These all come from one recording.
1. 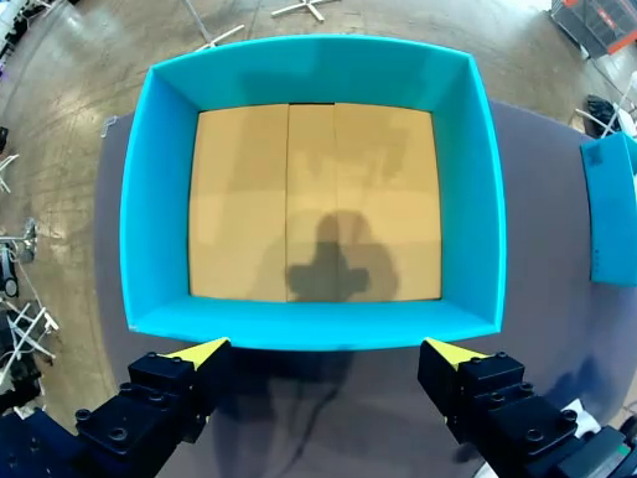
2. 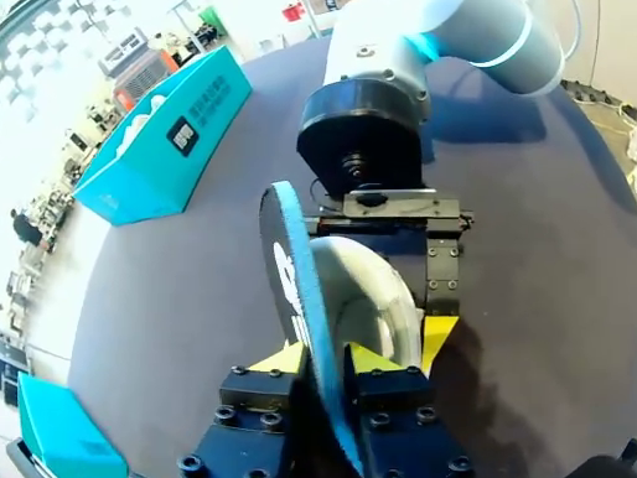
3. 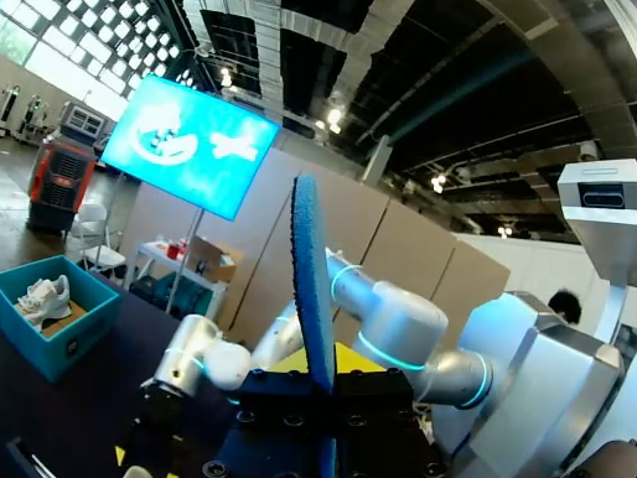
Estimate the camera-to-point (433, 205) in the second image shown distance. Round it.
Looks like 6 inches.
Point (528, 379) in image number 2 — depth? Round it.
The depth is 5 inches.
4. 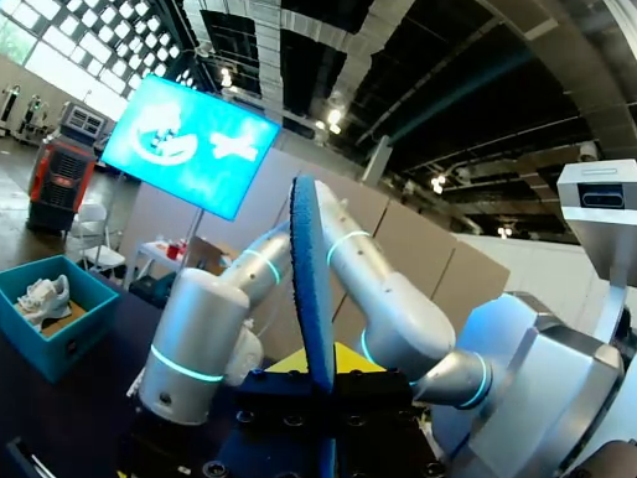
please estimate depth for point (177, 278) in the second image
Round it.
12 inches.
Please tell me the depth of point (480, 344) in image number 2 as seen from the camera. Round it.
The depth is 6 inches.
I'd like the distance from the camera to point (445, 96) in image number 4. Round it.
Roughly 185 inches from the viewpoint.
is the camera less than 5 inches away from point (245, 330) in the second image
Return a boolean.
false
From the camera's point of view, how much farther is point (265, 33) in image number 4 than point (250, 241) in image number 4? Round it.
Depth difference is 107 inches.
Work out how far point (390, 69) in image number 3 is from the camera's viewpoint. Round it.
Its depth is about 188 inches.
